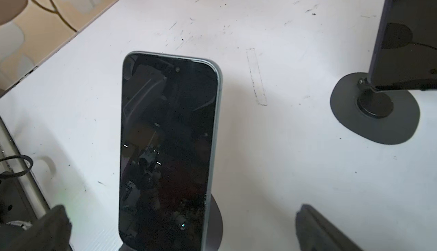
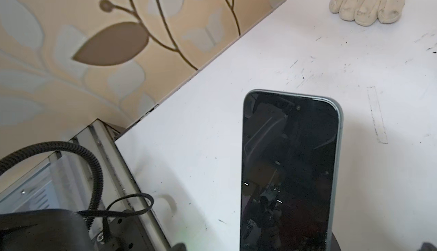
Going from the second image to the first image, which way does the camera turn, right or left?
right
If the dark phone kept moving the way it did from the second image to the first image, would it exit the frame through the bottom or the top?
the top
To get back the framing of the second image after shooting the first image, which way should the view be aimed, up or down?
up
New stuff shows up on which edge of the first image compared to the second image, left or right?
right
